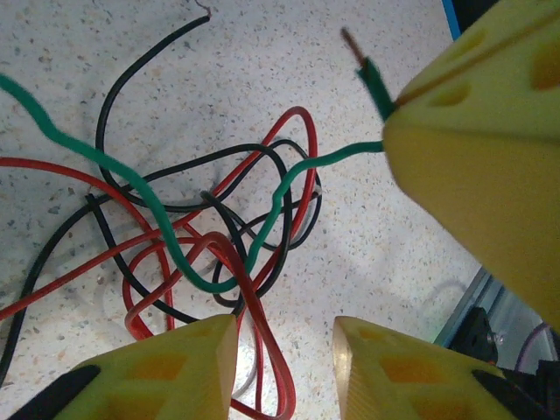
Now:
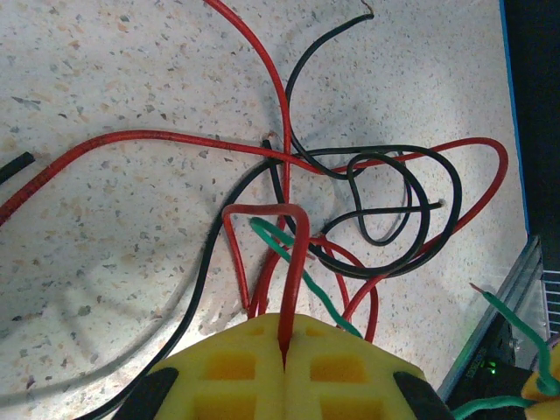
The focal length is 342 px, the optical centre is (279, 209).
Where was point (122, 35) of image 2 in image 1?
out of view
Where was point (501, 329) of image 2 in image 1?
[474, 325]
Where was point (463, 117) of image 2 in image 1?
hidden
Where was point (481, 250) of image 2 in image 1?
[442, 247]
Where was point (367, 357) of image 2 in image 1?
on the gripper
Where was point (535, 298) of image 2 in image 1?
hidden
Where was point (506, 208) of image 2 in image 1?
hidden
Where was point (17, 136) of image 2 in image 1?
out of view
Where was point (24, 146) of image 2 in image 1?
out of view
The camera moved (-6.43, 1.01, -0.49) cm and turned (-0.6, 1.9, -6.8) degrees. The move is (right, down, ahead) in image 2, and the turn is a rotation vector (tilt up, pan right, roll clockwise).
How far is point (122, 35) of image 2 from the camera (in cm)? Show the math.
Match in image 1: out of view, so can't triangulate
Estimated depth ≈ 11.9 cm
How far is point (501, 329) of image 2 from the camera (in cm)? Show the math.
Match in image 1: (474, 325)
Lens distortion: small
Corrected for the turn = (474, 325) rotated by (0.6, -1.9, 6.8) degrees = (444, 340)
Parallax in x = 444 − 501 = -57 px
Pixels from centre = 444 − 279 = 165 px
Depth = (focal length × move right − pixels from centre × move ahead) ÷ parallax = (342 × (-6.43) − 165 × (-0.49)) ÷ (-57) = (-2199.06 − (-80.85)) ÷ (-57) = -2118.21 ÷ (-57) = 37.2 cm
